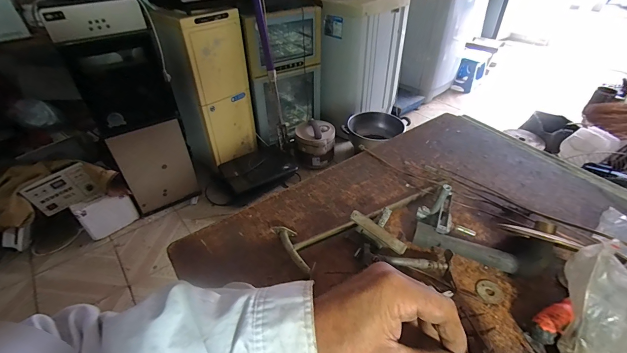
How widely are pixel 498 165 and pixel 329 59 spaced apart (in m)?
1.312

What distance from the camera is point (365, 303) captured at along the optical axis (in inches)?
9.08

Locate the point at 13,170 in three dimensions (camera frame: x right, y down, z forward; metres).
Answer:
(-1.030, -0.020, 1.040)

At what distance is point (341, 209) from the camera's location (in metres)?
0.445

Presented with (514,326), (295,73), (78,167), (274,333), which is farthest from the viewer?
(295,73)

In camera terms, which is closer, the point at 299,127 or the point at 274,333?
the point at 274,333

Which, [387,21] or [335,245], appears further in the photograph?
[387,21]

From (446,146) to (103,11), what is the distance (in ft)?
3.172

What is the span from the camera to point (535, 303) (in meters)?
0.353

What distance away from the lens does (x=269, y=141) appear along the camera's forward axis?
1.747 metres

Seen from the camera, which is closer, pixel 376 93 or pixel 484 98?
pixel 376 93

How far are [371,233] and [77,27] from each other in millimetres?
941

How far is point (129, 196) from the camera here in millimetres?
1292

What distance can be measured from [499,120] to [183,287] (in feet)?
8.454

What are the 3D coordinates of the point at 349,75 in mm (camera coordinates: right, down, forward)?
(198, -554, 1689)

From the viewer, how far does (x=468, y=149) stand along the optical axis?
1.832ft

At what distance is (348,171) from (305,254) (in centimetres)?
17.4

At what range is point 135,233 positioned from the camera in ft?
4.422

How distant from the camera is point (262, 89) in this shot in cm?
154.4

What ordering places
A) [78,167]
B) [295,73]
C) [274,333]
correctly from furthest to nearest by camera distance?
[295,73] > [78,167] > [274,333]

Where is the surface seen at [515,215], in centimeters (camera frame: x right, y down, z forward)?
(28.7, 5.6, 44.1)

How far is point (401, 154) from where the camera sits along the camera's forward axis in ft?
1.772

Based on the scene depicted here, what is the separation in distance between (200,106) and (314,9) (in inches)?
28.39
